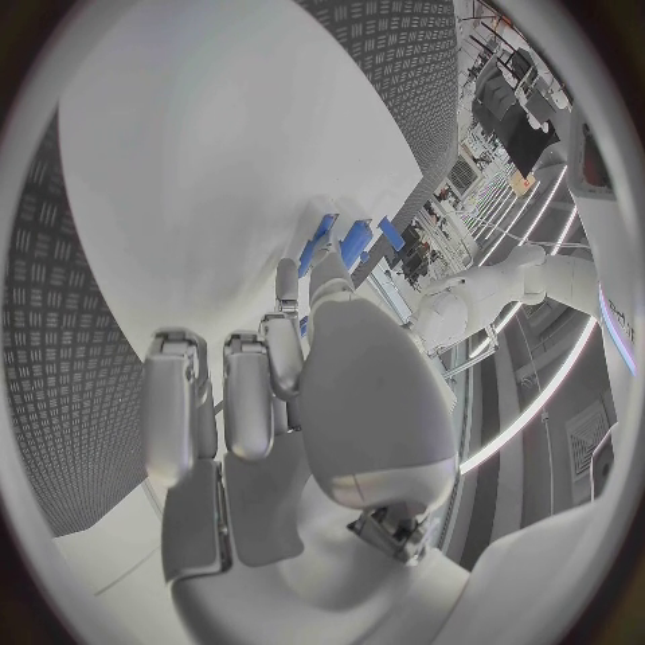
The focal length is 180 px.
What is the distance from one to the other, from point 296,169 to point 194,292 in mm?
73

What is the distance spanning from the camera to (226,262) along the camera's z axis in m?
0.089

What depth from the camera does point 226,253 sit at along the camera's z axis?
8.5 cm

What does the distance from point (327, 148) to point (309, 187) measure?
0.070ft

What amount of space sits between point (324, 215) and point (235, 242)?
55 mm

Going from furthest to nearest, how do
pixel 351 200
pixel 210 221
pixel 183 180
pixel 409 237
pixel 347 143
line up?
1. pixel 409 237
2. pixel 351 200
3. pixel 347 143
4. pixel 210 221
5. pixel 183 180

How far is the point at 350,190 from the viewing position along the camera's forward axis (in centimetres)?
12.9

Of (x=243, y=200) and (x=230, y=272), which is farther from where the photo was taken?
(x=230, y=272)

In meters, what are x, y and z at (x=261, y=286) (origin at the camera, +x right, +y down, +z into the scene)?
(-0.042, -0.022, 0.137)

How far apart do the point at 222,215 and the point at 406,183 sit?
26.1 centimetres

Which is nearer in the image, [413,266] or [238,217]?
[238,217]

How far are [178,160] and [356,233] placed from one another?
13.1 centimetres

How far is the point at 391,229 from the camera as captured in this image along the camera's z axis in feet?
0.753

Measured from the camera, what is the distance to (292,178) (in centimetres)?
8.1

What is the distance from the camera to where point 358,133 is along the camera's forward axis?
85 mm

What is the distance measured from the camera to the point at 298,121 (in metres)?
0.058

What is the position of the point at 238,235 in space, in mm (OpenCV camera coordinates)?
(-39, -35, 83)

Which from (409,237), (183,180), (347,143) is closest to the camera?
(183,180)

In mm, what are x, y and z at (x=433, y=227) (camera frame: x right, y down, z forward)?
(853, -547, 1085)

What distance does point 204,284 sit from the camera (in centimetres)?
8.6

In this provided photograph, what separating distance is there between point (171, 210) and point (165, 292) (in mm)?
35

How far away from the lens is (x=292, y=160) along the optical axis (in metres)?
0.072

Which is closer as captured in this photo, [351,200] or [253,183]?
[253,183]
